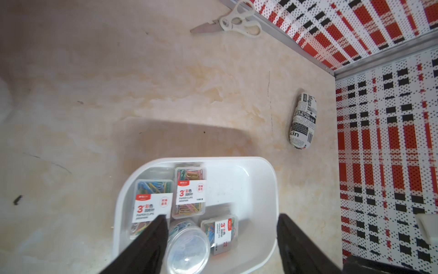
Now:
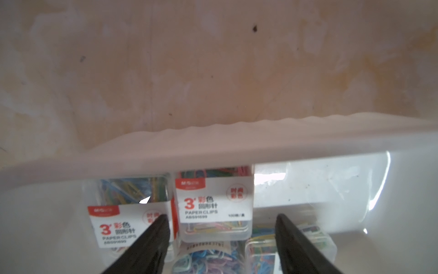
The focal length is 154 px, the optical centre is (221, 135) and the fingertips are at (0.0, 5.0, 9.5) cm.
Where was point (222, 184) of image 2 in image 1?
[195, 183]
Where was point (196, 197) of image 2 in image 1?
[185, 189]
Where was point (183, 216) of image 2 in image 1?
[178, 200]
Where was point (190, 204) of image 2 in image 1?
[182, 193]
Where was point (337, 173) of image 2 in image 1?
[234, 187]
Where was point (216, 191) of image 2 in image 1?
[192, 187]
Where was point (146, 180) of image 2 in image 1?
[164, 182]
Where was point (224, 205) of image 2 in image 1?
[195, 194]
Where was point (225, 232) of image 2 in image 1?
[193, 213]
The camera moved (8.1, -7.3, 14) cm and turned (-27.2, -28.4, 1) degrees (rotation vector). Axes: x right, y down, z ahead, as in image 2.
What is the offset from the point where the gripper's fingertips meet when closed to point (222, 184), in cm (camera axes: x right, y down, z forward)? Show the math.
Same point in image 1: (195, 183)
Lens distortion: small
With the camera's turn undone = (195, 183) rotated by (27.2, 28.4, -1) degrees = (275, 107)
Disparity in y = 107 − 184 = -77 px
Pixels from centre = 107 − 135 = -28 px
Depth = (focal length × move down − pixels from centre × move ahead) / disparity = (154 × (-7.3) − (-28) × 14) / (-77) = (-1124.2 − (-392)) / (-77) = -732.2 / (-77) = 9.5 cm
Right of the camera ≈ 0.1 cm
Down from the camera ≈ 2.8 cm
From the fingertips = (right, down, depth) − fingertips = (0.1, 2.8, 9.5) − (0.0, 5.0, 9.5) = (0.1, -2.2, 0.0) cm
Would the fingertips close on that exact spot? no
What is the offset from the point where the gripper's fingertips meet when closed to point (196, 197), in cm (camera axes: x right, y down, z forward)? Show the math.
Same point in image 1: (185, 189)
Lens distortion: small
With the camera's turn undone = (185, 189) rotated by (27.2, 28.4, -1) degrees = (265, 112)
Disparity in y = 112 − 197 = -85 px
Pixels from centre = 112 − 135 = -23 px
Depth = (focal length × move down − pixels from centre × move ahead) / disparity = (154 × (-7.3) − (-23) × 14) / (-85) = (-1124.2 − (-322)) / (-85) = -802.2 / (-85) = 9.4 cm
Right of the camera ≈ -1.5 cm
Down from the camera ≈ 3.5 cm
From the fingertips = (right, down, depth) − fingertips = (-1.5, 3.5, 9.4) − (0.0, 5.0, 9.5) = (-1.5, -1.5, -0.1) cm
Would the fingertips close on that exact spot? maybe
